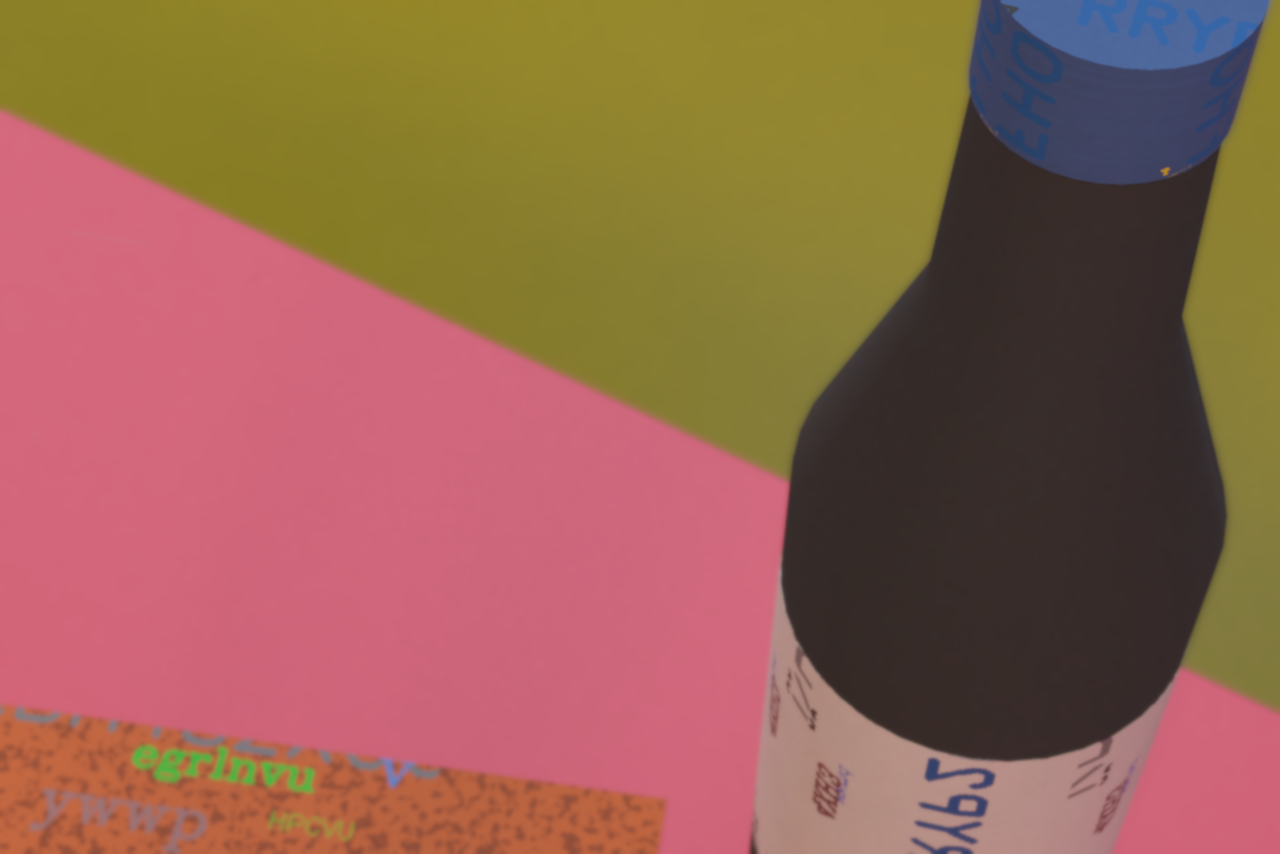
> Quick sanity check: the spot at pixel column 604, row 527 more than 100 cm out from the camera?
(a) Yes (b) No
b
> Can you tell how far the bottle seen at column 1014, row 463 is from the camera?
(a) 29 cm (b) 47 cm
a
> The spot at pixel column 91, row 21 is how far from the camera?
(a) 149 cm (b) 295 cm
a
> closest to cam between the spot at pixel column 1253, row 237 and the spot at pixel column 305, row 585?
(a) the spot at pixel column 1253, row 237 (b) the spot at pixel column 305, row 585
b
